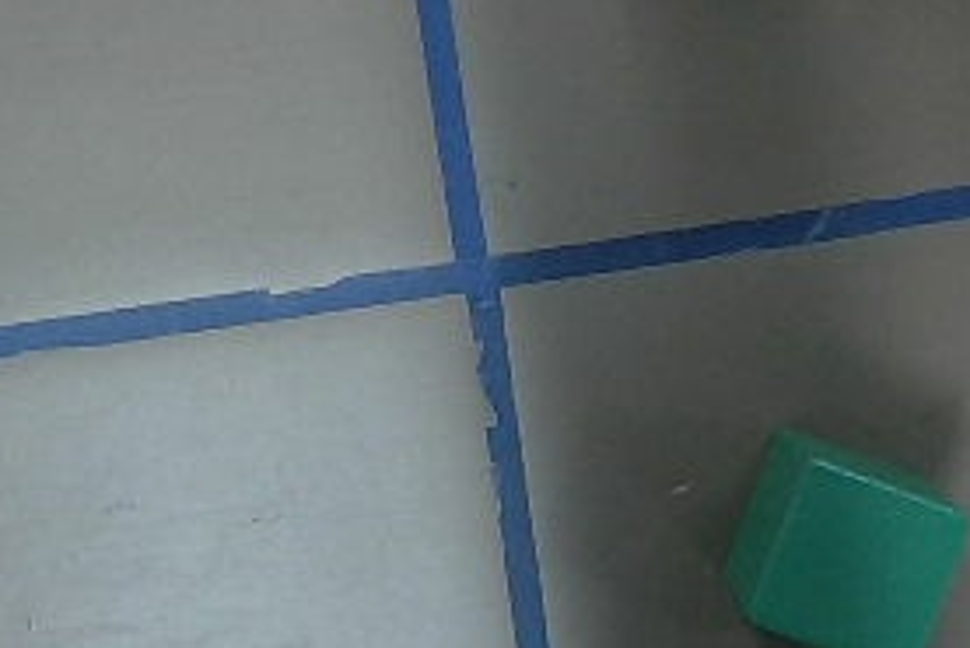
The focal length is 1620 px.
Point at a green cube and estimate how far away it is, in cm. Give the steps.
Location: (845, 551)
Opposite edges: (747, 519), (948, 590)
Span in pixels = √((948 - 747)² + (590 - 519)²) = 213 px
Physical span ≈ 5.8 cm
Distance from the camera = focal length · physical span / span in pixels = 1620 · 5.8 / 213 = 44.1 cm
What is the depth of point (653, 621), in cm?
49.6
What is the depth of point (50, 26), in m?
0.482
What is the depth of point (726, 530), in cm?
49.4
